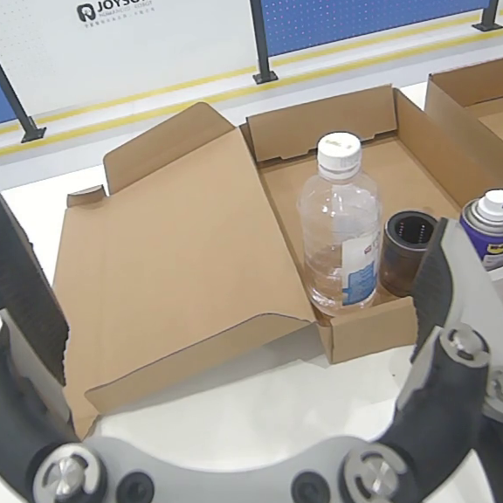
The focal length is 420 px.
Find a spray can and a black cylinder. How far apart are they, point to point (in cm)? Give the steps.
Spray can: pixel (493, 222), depth ≈ 32.2 cm
Black cylinder: pixel (408, 235), depth ≈ 38.5 cm
Difference across the image ≈ 4.3 cm
Depth difference = 38.5 - 32.2 = 6.3 cm
Straight-line distance = √(difference across the image² + depth difference²) = √(4.3² + 6.3²) = 7.6 cm
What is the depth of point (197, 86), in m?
2.548
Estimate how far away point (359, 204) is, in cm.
30.5
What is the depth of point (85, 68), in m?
2.393
